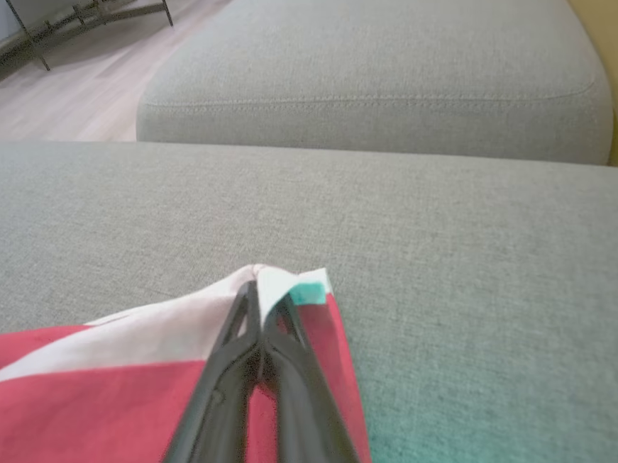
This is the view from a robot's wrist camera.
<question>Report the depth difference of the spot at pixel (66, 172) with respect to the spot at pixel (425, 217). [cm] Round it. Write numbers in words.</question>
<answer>Eight centimetres.</answer>
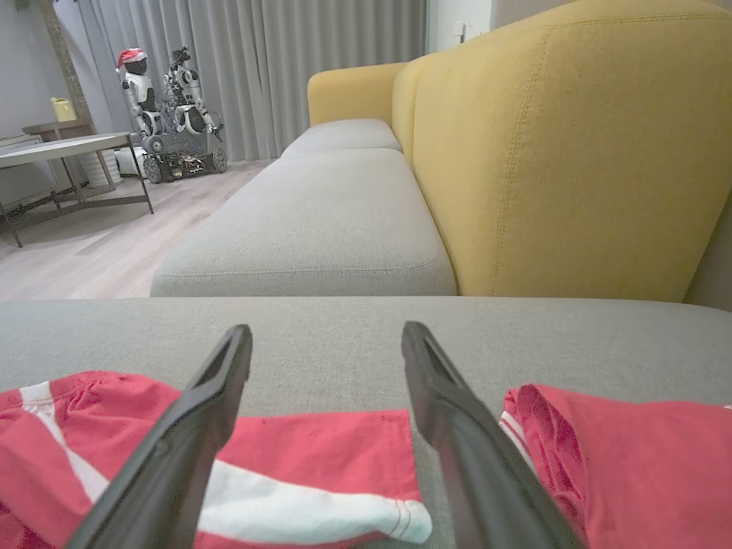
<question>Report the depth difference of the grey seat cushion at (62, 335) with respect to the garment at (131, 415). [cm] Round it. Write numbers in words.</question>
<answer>Fourteen centimetres.</answer>
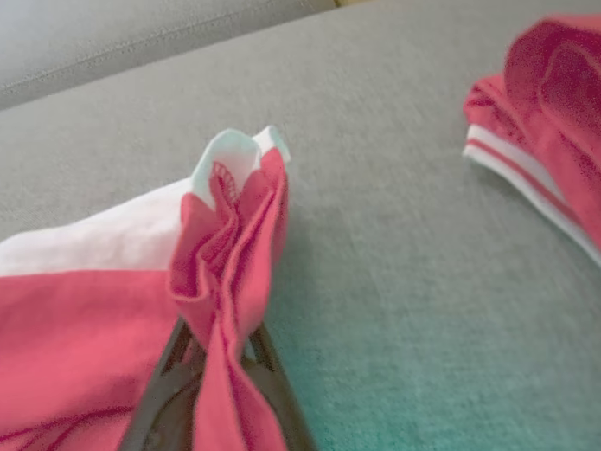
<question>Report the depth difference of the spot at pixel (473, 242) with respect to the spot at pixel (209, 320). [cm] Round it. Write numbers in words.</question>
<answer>Five centimetres.</answer>
